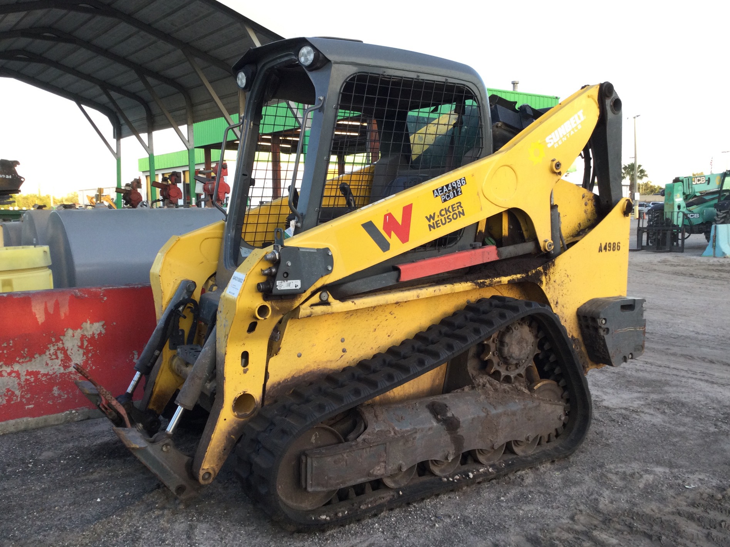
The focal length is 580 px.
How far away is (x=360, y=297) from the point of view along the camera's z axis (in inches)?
124

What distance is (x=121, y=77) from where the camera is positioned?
1402 centimetres

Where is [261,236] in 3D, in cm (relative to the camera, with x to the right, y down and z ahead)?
(-72, -26, 402)

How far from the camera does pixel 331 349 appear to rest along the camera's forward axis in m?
3.16

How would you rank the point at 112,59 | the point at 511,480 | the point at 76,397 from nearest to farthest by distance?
the point at 511,480, the point at 76,397, the point at 112,59

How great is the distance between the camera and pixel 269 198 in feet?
13.4

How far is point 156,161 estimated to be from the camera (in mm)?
39552

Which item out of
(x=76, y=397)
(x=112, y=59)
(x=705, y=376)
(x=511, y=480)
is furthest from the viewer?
(x=112, y=59)

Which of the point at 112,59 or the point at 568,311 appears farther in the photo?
the point at 112,59

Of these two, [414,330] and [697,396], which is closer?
[414,330]

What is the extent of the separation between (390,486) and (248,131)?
7.99 ft

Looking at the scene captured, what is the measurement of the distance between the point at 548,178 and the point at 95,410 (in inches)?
148

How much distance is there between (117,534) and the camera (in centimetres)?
285

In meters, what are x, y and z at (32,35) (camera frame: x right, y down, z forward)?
(-6.82, -4.90, 11.83)

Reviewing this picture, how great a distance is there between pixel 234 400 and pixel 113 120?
54.7ft

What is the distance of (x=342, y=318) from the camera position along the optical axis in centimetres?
315

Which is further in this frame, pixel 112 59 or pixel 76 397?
pixel 112 59

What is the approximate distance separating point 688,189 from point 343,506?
2133cm

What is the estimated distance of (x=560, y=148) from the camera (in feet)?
12.3

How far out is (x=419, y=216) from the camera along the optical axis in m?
3.19

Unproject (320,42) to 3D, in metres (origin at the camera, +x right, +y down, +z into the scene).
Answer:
(-0.24, -1.21, 3.04)

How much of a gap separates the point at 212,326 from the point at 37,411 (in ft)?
6.14

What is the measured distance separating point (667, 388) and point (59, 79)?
1590cm
